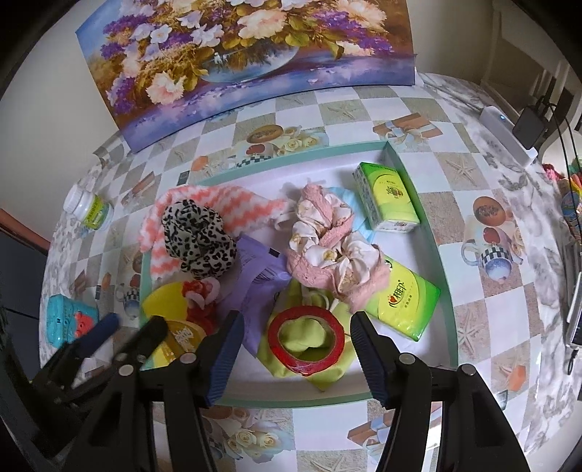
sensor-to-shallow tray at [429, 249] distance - 0.169 m
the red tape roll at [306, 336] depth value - 0.163 m
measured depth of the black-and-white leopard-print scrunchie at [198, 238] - 0.186 m
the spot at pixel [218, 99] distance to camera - 0.304 m
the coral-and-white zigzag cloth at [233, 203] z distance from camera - 0.201 m
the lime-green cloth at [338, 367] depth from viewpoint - 0.159 m
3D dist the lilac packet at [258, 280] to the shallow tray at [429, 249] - 0.146 m
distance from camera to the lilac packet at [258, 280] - 0.167 m
